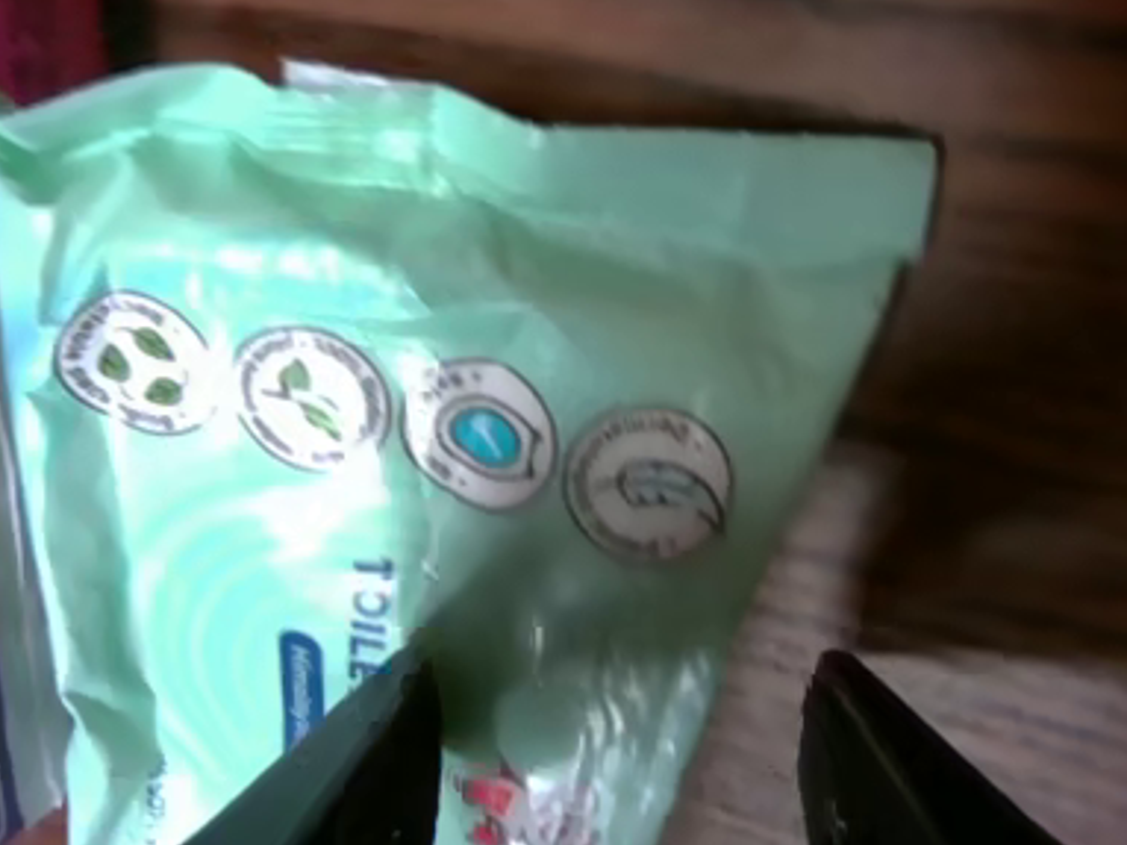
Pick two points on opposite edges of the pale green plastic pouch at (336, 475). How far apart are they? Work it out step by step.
Real size ≈ 7.3 cm
Edges: (22, 475), (804, 475)
Size in the image = 804 - 22 = 782 px
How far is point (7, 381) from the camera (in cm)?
9.0
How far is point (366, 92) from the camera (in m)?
0.079
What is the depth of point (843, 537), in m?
0.098
